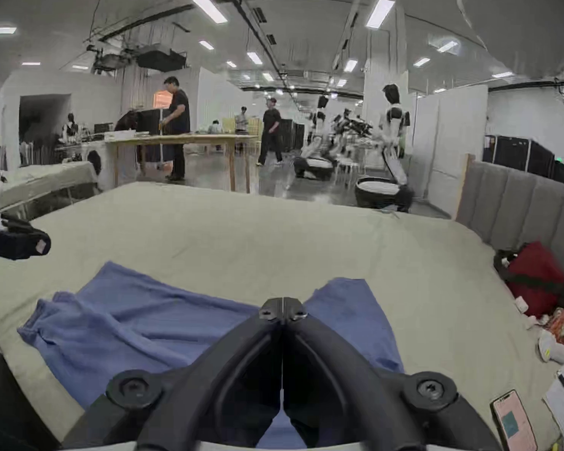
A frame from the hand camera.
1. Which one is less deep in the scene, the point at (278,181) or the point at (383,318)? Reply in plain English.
The point at (383,318) is nearer.
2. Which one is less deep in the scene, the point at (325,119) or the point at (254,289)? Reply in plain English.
The point at (254,289) is nearer.
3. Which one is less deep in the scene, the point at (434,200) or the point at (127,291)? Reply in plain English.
The point at (127,291) is nearer.
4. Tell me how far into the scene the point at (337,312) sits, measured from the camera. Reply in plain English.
About 15.3 in from the camera.
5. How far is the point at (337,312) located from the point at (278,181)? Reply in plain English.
About 134.6 in apart.
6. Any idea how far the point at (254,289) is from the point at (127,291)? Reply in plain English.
approx 10.9 in
